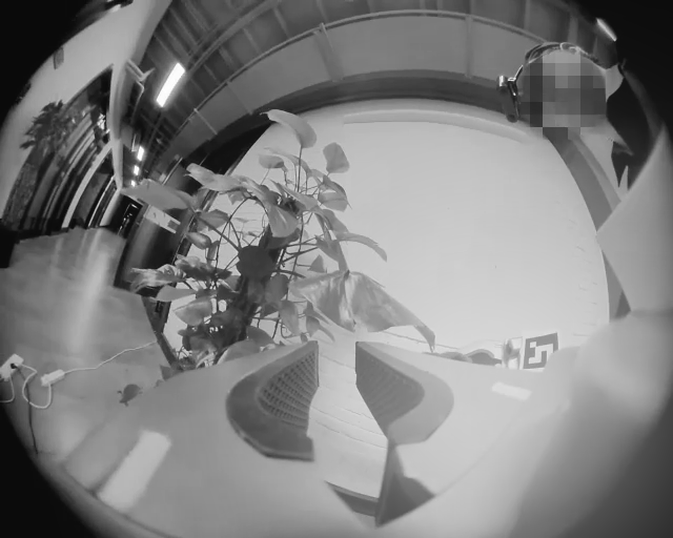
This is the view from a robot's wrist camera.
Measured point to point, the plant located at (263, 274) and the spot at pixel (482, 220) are 0.982 m apart.
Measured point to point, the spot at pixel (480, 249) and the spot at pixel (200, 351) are 1.063 m apart.
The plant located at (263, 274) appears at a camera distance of 0.432 m.
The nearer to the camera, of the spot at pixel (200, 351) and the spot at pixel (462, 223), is the spot at pixel (200, 351).
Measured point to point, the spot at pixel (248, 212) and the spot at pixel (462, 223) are 1.421 m apart.
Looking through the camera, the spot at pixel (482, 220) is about 0.612 m away.
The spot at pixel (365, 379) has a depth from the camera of 0.094 m.
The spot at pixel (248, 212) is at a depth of 1.146 m.
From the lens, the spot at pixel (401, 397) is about 0.064 m away.
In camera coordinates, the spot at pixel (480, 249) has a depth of 0.581 m.
